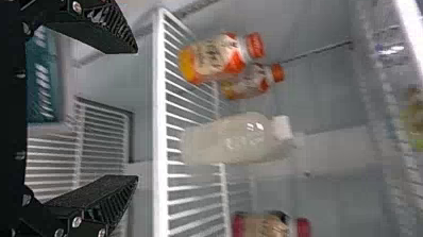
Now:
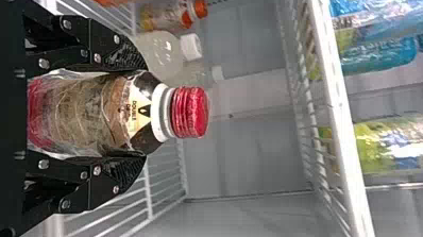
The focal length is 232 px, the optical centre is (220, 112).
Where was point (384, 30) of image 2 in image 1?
out of view
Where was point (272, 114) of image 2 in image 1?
[356, 174]
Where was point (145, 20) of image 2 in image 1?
[225, 88]
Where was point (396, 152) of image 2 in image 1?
out of view
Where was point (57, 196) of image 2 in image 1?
on the gripper
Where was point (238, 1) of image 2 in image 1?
[310, 58]
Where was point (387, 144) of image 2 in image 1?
out of view
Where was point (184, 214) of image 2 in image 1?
out of view
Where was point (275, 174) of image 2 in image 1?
out of view
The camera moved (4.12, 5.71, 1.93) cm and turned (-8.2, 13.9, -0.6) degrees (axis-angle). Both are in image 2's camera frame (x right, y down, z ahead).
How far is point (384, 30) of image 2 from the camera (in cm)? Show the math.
Same point in image 1: out of view, so can't triangulate
Depth by eye ≈ 23.4 cm
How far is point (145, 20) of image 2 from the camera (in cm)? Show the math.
Same point in image 1: (225, 88)
Lens distortion: small
Corrected for the turn = (225, 88) rotated by (8.2, -13.9, 0.6) degrees = (168, 52)
Parallax in y = 52 - 20 = 32 px
Pixels from centre = 52 - 112 = -60 px
Depth = (focal length · move down - pixels from centre · move ahead) / parallax = (232 · 5.71 - (-60) · 1.93) / 32 = (1324.72 - (-115.8)) / 32 = 1440.52 / 32 = 45.0 cm
